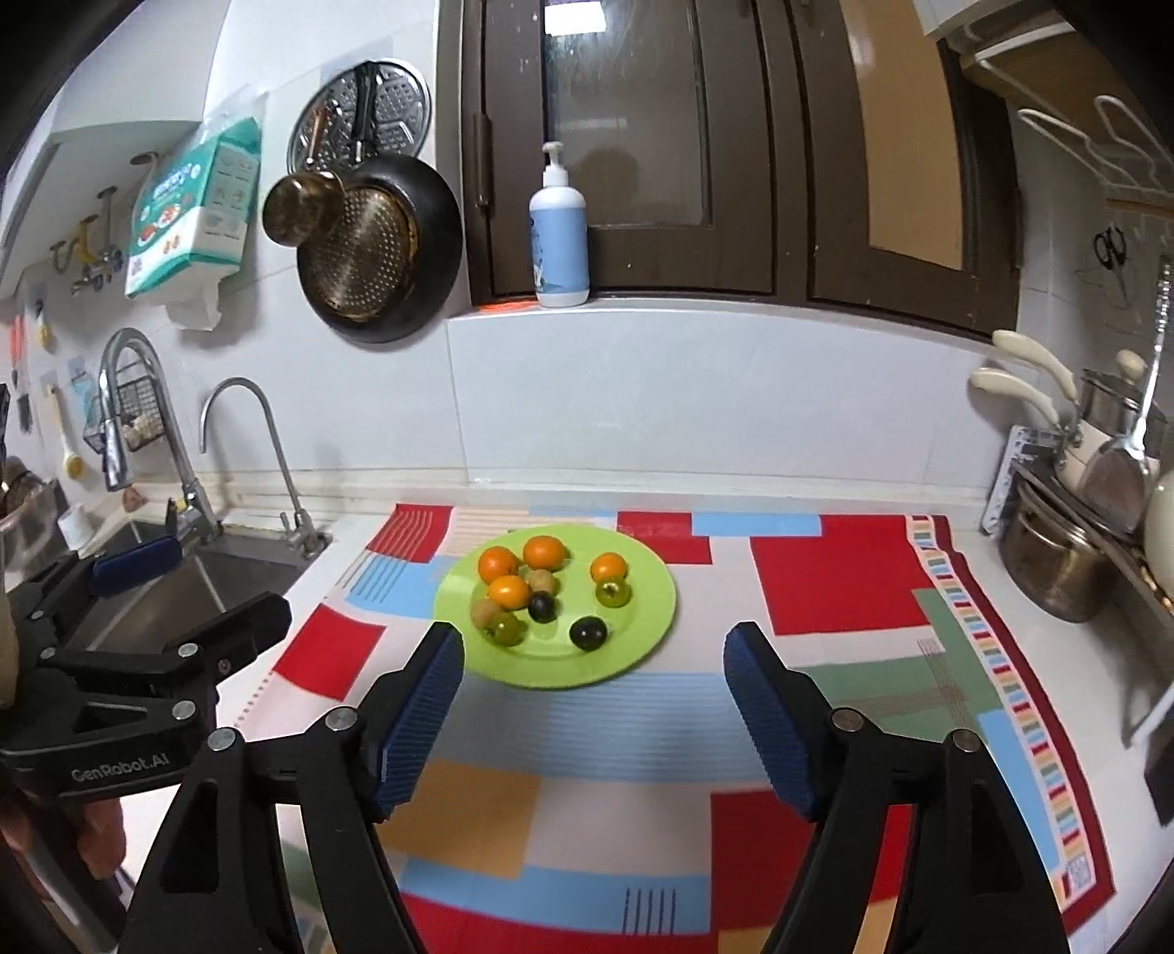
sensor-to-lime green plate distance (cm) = 34.2
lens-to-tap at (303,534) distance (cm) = 49.8
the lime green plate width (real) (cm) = 21.5
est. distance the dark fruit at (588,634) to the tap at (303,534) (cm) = 40.7
